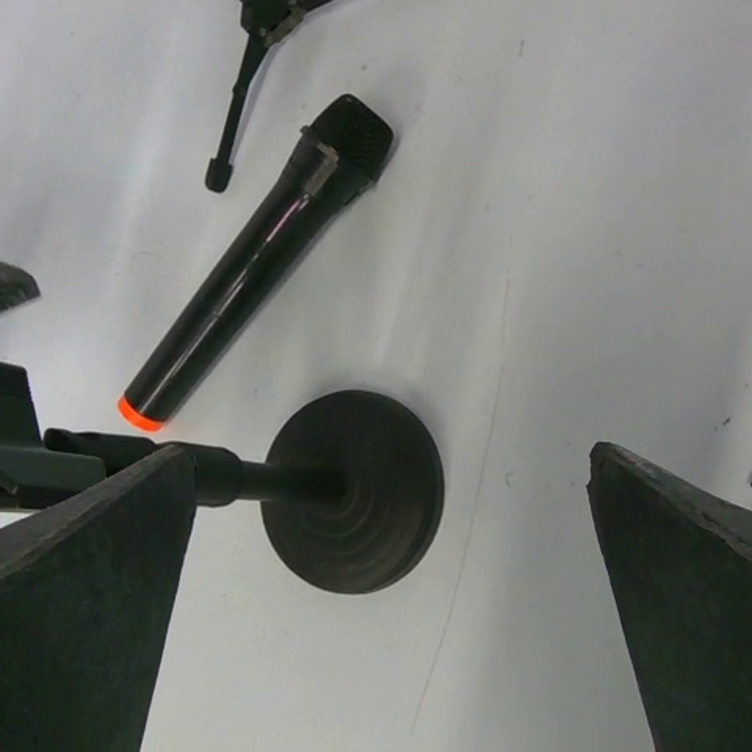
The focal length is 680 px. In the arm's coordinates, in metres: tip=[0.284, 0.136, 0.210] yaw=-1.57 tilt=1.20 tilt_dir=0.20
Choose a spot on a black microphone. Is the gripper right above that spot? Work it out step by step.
Black microphone: at (336, 165)
Where the gripper would land: (586, 511)
Gap right in the picture ≈ -0.114 m
Gap up in the picture ≈ 0.191 m
Picture right, in the arm's axes = (cos(yaw), sin(yaw)) = (cos(-1.57), sin(-1.57)) = (0.001, -1.000)
Picture up, in the arm's axes = (-sin(yaw), cos(yaw)) = (1.000, 0.001)
Move = gap right × picture right + gap up × picture up = -0.114 × (0.001, -1.000) + 0.191 × (1.000, 0.001) = (0.191, 0.114) m
New position = tip + move = (0.284, 0.136) + (0.191, 0.114) = (0.475, 0.250) m
Length of the move = √(0.191² + 0.114²) = 0.222 m
Lined up (within 0.02 m)? 0.222 ≥ 0.02, so no
